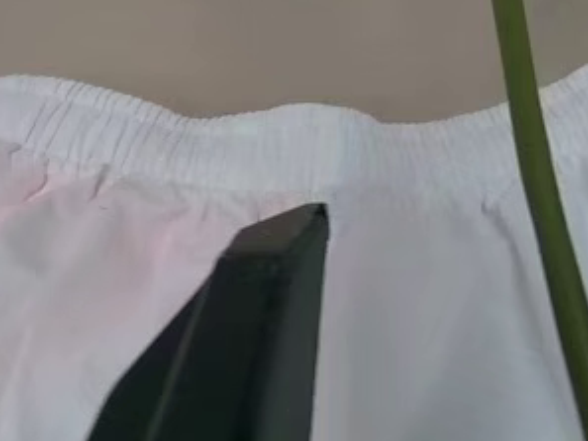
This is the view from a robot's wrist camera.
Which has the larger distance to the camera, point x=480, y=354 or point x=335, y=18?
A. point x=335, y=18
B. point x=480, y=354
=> A
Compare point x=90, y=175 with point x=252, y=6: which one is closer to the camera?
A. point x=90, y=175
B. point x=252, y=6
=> A
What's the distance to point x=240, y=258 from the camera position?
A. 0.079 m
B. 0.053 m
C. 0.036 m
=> A
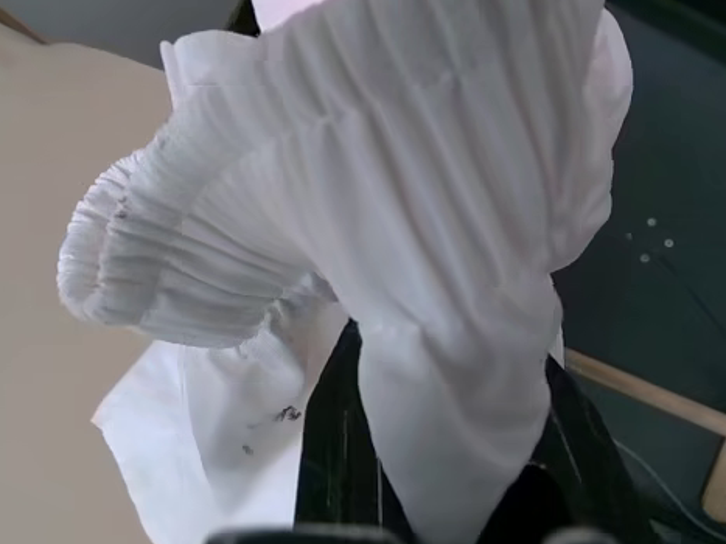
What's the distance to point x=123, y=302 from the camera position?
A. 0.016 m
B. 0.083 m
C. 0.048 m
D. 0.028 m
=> B
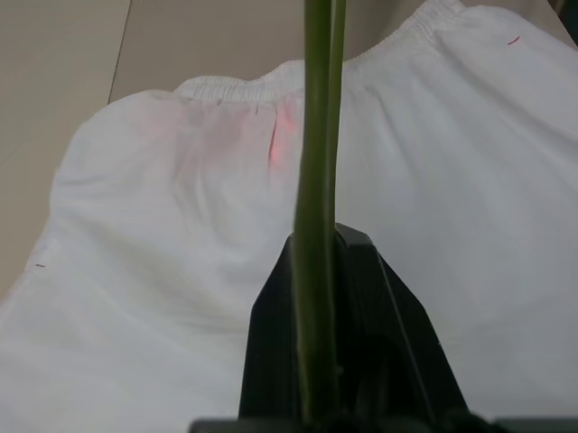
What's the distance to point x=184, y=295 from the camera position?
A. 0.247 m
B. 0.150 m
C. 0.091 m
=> A
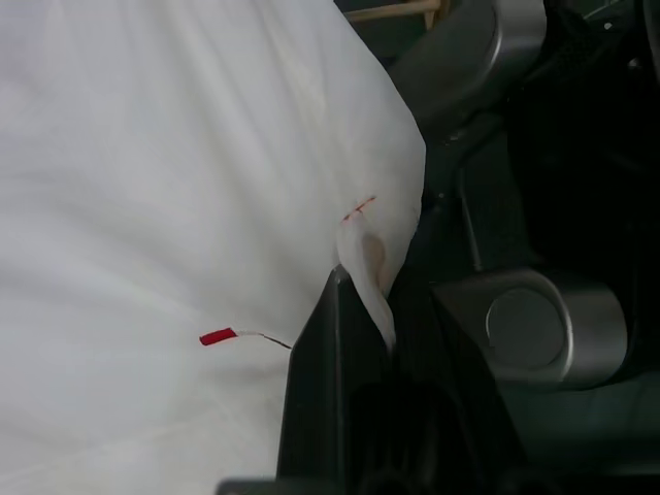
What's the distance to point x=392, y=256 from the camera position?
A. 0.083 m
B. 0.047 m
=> A
